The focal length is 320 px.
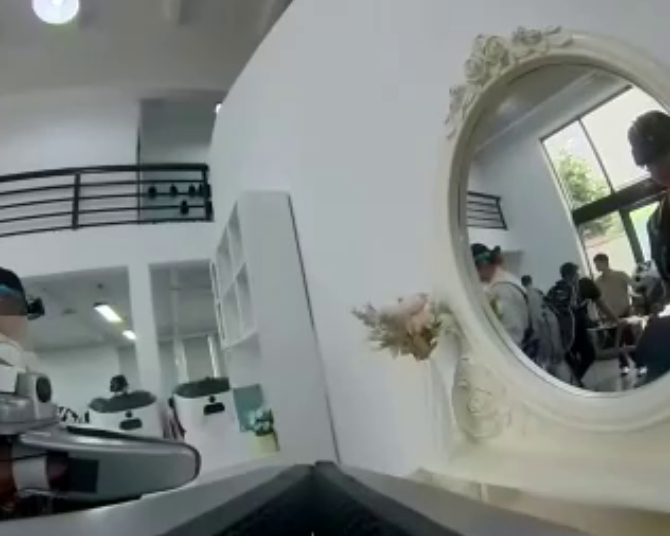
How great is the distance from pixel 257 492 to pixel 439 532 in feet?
0.162

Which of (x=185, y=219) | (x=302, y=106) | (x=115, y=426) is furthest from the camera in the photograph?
(x=185, y=219)

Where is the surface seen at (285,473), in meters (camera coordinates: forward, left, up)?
(0.089, 0.015, -0.065)

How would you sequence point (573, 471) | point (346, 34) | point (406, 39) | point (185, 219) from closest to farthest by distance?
1. point (573, 471)
2. point (406, 39)
3. point (346, 34)
4. point (185, 219)

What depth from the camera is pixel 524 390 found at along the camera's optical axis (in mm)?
503

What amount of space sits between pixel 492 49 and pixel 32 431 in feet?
2.522

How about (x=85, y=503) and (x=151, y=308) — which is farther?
(x=151, y=308)

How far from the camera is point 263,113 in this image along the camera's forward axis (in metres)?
1.723

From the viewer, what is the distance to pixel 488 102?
0.571 meters

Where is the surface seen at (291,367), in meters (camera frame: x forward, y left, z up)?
(1.244, 0.175, -0.404)

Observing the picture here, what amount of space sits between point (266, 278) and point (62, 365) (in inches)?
169.84

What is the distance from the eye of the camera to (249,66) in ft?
6.508

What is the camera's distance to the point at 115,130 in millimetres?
3392

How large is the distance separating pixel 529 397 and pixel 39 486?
2.125ft

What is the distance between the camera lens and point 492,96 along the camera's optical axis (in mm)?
559

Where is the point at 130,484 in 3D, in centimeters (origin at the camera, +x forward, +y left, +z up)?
(13.2, 11.2, -11.7)

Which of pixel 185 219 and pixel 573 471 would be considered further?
pixel 185 219

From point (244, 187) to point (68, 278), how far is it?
7.358ft

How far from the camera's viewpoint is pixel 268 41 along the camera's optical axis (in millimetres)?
1639

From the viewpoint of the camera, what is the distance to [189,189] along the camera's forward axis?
3.521 m

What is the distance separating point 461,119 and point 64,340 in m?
5.131

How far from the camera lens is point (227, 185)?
8.401ft

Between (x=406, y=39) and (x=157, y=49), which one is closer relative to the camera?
(x=406, y=39)
